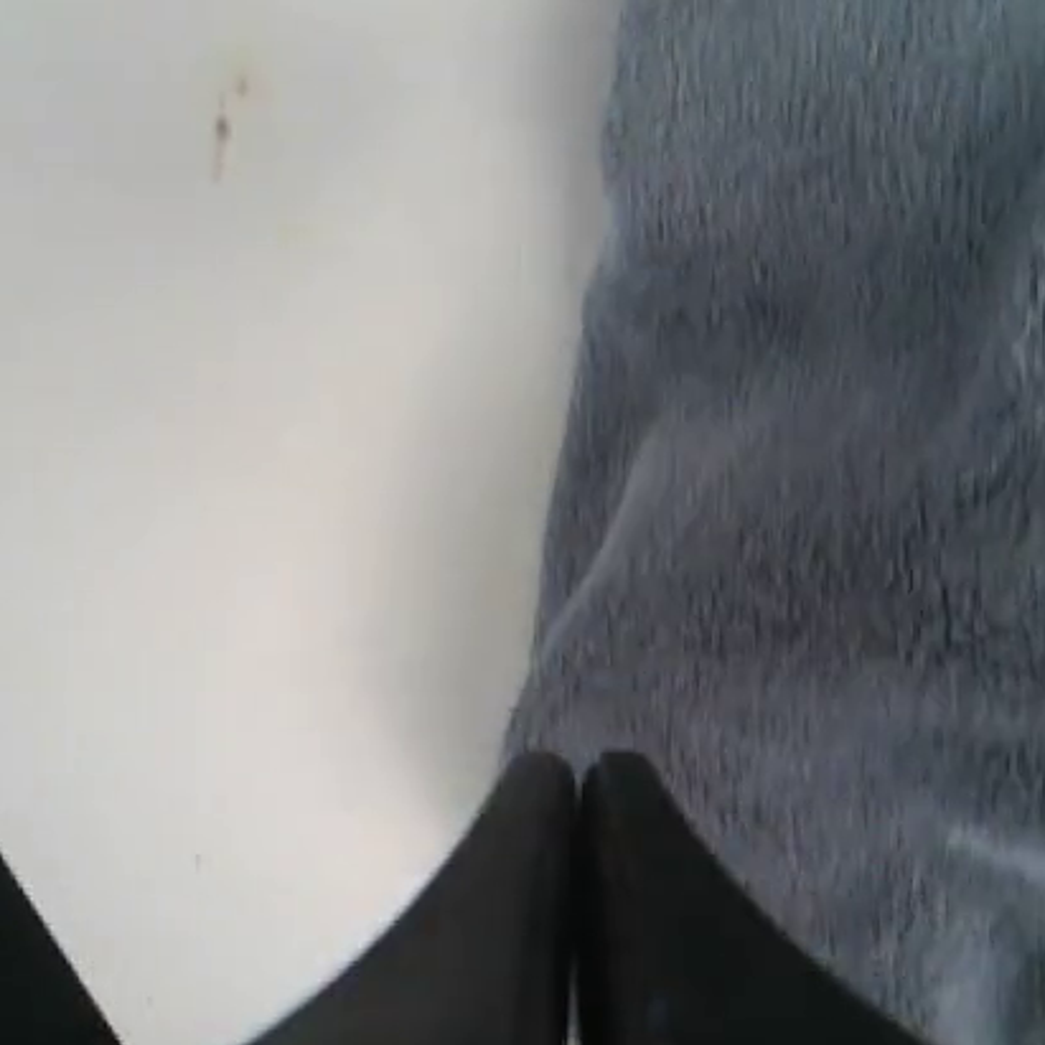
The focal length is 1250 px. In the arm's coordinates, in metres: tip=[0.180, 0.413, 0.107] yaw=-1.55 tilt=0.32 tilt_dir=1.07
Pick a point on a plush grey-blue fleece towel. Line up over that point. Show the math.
Plush grey-blue fleece towel: at (959, 545)
Going straight down, the gripper lands at: (665, 746)
Error right in the image: about 0.035 m
Error up in the image: about 0.032 m
Image right, in the arm's axes = (cos(yaw), sin(yaw)) = (cos(-1.55), sin(-1.55)) = (0.021, -1.000)
Image up, in the arm's axes = (-sin(yaw), cos(yaw)) = (1.000, 0.021)
Move = error right * image right + error up * image up = 0.035 * (0.021, -1.000) + 0.032 * (1.000, 0.021) = (0.033, -0.034) m
Target = tip + move = (0.180, 0.413) + (0.033, -0.034) = (0.213, 0.379) m
Distance to move = sqrt(0.033^2 + (-0.034)^2) = 0.047 m
Lined up to begin with (within 0.02 m)? 0.047 >= 0.02, so no
